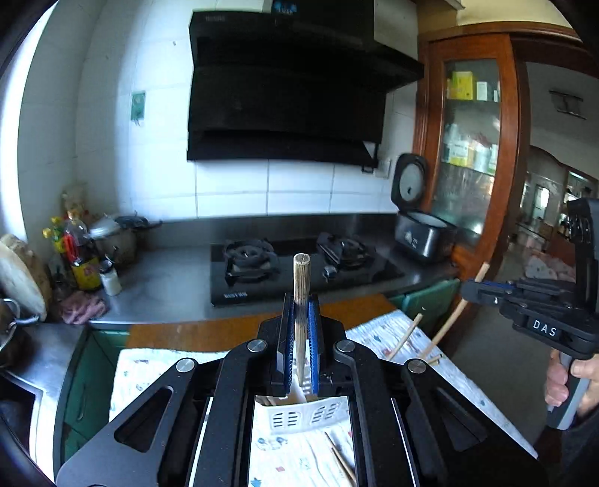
The surface at x=184, y=90 and the surface at x=382, y=189: which one is nearer to the camera? Answer: the surface at x=184, y=90
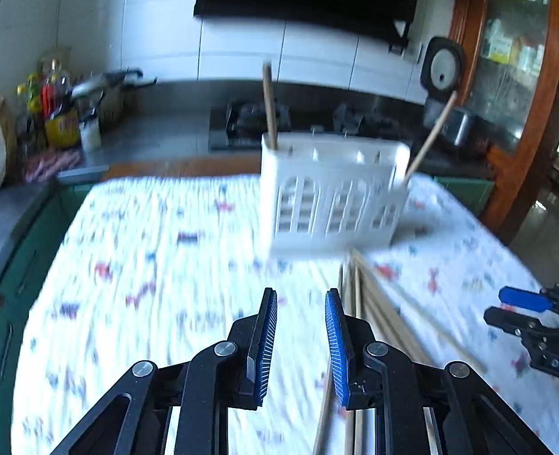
The surface at x=357, y=335 and the surface at x=298, y=386: which one is nearer to the camera? Answer: the surface at x=357, y=335
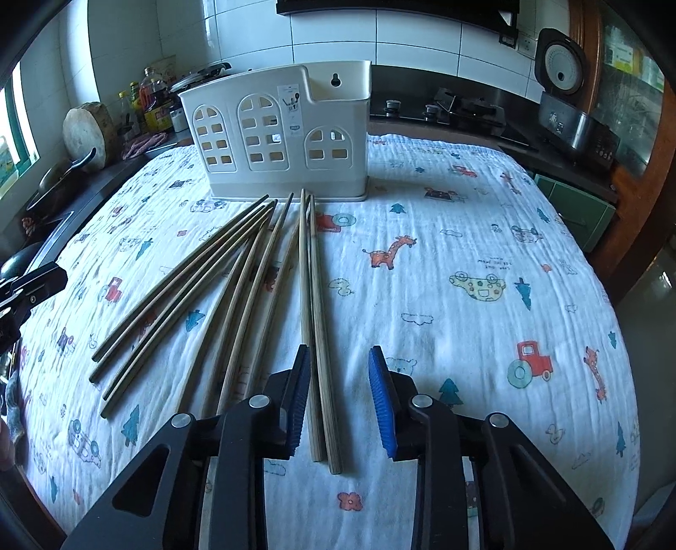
The surface at x=362, y=166 and the surface at x=404, y=345: which one is nearer to the camera? Answer: the surface at x=404, y=345
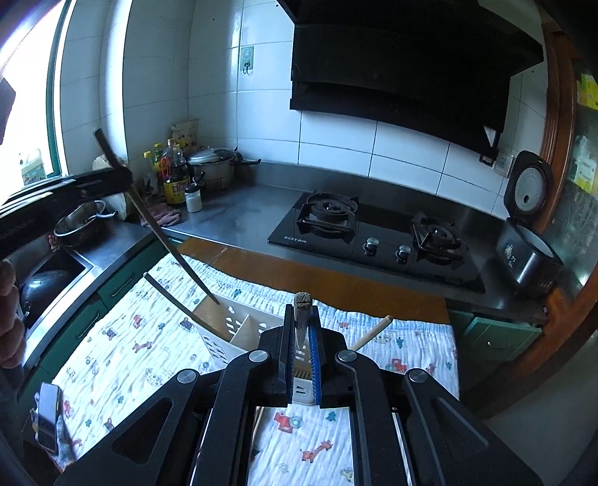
The surface at x=246, y=111 and the surface at x=353, y=359: which one is nearer to the camera? Answer: the surface at x=353, y=359
